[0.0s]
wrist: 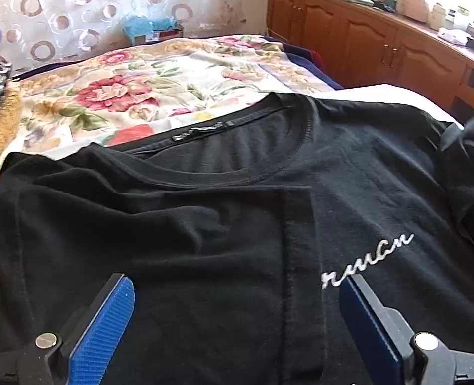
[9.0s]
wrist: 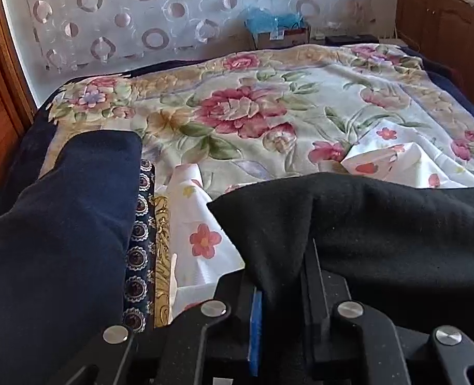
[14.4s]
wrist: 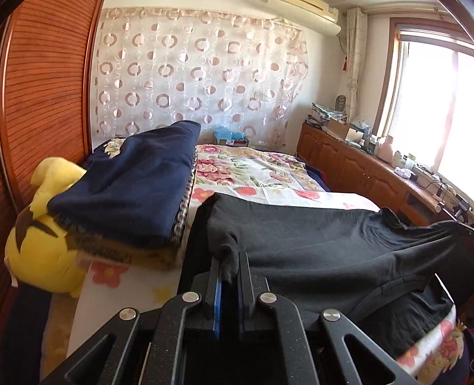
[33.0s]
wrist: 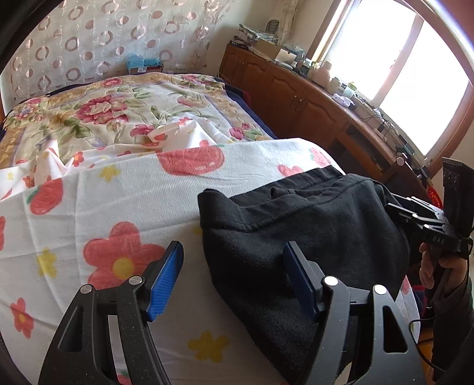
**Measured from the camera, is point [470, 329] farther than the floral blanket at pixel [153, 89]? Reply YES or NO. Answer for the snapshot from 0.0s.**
NO

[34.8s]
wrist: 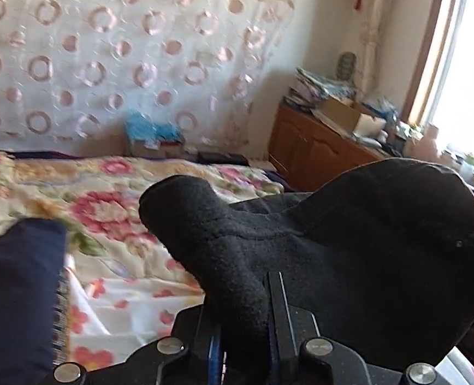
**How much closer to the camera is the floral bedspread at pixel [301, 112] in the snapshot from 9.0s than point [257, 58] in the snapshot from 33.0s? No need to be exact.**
44 centimetres

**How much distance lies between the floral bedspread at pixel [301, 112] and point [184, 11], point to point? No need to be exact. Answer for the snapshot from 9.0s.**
About 120 centimetres

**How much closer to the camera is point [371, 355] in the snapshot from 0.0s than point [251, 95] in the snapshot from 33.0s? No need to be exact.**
137 centimetres

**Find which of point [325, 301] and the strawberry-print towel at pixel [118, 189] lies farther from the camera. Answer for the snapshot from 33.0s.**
The strawberry-print towel at pixel [118, 189]

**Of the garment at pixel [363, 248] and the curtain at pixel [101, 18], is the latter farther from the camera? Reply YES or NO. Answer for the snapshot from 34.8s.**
YES

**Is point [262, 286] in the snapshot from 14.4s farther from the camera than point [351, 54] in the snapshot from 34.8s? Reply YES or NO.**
NO

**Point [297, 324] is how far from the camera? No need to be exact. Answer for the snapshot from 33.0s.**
About 9 centimetres

